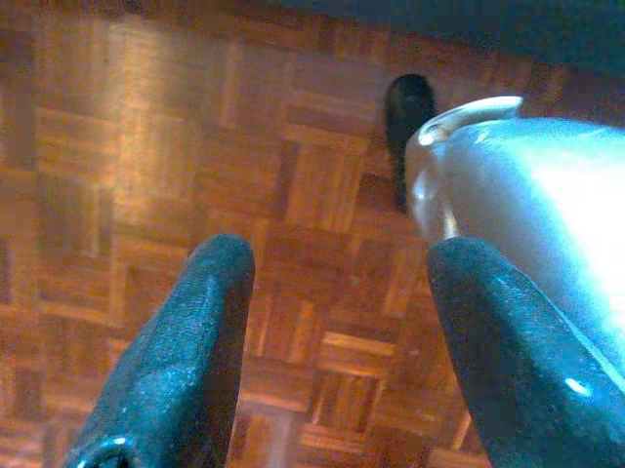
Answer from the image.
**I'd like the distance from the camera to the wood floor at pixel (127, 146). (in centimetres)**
62.7 cm

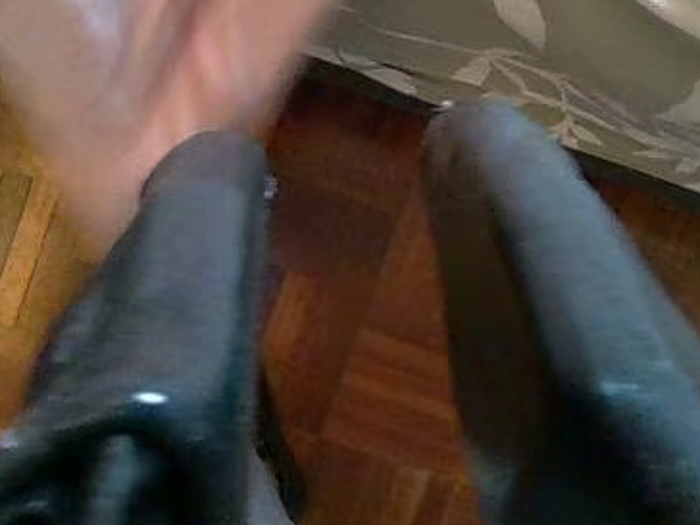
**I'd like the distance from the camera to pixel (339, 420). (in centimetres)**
74.6 cm

